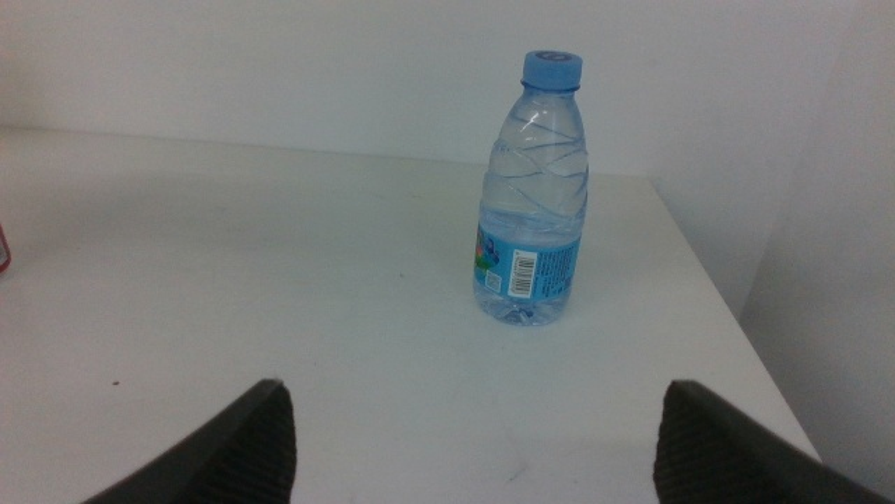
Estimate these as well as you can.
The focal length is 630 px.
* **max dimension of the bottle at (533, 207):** 168 mm.
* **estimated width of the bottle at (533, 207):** 62 mm.
